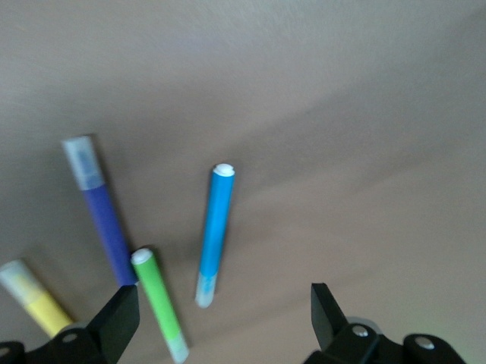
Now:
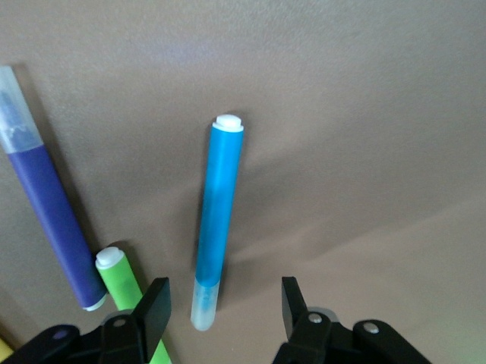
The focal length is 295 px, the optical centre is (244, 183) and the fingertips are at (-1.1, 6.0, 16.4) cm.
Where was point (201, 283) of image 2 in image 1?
[204, 275]
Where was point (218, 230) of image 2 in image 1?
[216, 241]
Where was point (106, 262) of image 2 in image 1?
[139, 259]
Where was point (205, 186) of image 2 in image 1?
[208, 210]
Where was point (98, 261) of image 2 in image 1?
[133, 258]
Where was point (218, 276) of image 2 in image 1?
[216, 270]
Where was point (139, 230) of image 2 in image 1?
[163, 237]
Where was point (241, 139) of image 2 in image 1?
[233, 179]
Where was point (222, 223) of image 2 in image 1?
[218, 237]
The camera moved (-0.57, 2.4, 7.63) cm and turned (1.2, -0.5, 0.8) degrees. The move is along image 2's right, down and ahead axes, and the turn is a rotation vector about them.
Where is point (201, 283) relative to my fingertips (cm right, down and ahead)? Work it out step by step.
Same point in image 1: (204, 275)
Lens distortion: small
With the camera's turn undone = (204, 275) rotated by (-1.2, 0.5, -0.8) degrees = (208, 282)
Disparity in x = 208 − 201 = 7 px, too small to triangulate
Depth ≈ 17.4 cm
Right of the camera = (x − centre x) × depth / focal length = (201 − 244) × 17.4 / 295 = -2.5 cm
Down from the camera = (y − centre y) × depth / focal length = (283 − 183) × 17.4 / 295 = 5.9 cm
From the fingertips = (right, down, depth) − fingertips = (-2.5, 5.9, 17.4) − (-1.1, 6.0, 16.4) = (-1.4, -0.1, 1.0) cm
Between the fingers? maybe
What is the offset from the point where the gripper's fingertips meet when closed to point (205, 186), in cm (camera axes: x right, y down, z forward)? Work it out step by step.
Same point in image 1: (208, 210)
Lens distortion: small
With the camera's turn undone = (208, 210) rotated by (-1.2, 0.5, -0.8) degrees = (211, 217)
Disparity in y = 217 − 186 = 31 px
Pixels from centre = 217 − 183 = 34 px
Depth = (focal length × move down − pixels from centre × move ahead) / disparity = (295 × 2.4 − 34 × 7.63) / 31 = (708 − 259.42) / 31 = 448.58 / 31 = 14.5 cm
Right of the camera = (x − centre x) × depth / focal length = (205 − 244) × 14.5 / 295 = -1.9 cm
Down from the camera = (y − centre y) × depth / focal length = (186 − 183) × 14.5 / 295 = 0.1 cm
From the fingertips = (right, down, depth) − fingertips = (-1.9, 0.1, 14.5) − (-1.1, 6.0, 16.4) = (-0.8, -5.9, -1.9) cm
Between the fingers? no
